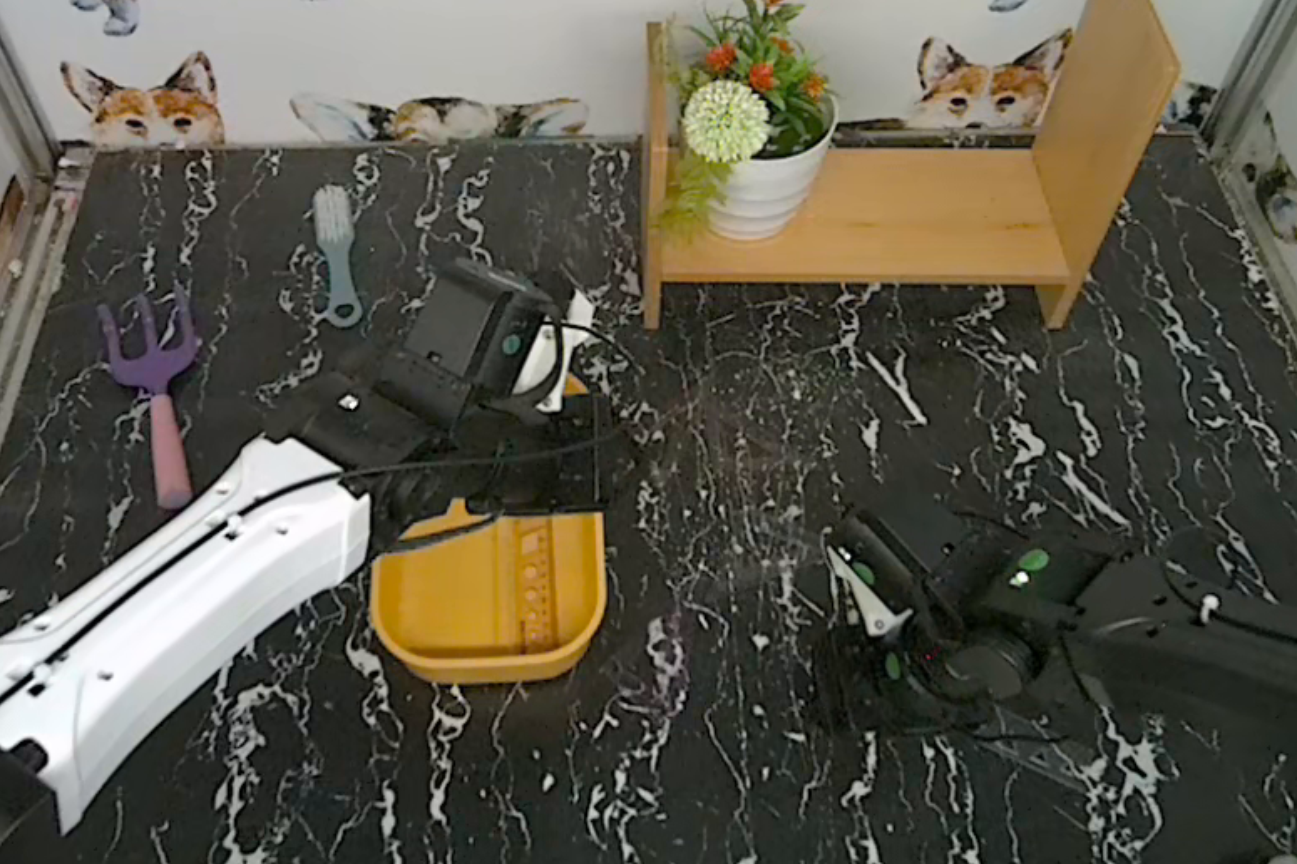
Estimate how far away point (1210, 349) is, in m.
1.086
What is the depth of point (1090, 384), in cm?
106.0
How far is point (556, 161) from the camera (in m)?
1.234
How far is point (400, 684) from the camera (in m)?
0.893
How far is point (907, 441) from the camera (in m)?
1.025
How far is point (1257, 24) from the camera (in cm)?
117.9
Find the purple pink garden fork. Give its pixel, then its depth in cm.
(156, 359), 108.1 cm
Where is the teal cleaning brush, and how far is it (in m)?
(333, 210), 1.179 m
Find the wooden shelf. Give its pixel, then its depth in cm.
(881, 215), 107.9 cm
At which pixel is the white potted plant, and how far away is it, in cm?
(767, 191), 98.8 cm
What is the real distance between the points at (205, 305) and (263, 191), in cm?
14.4
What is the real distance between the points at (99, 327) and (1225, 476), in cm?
94.9
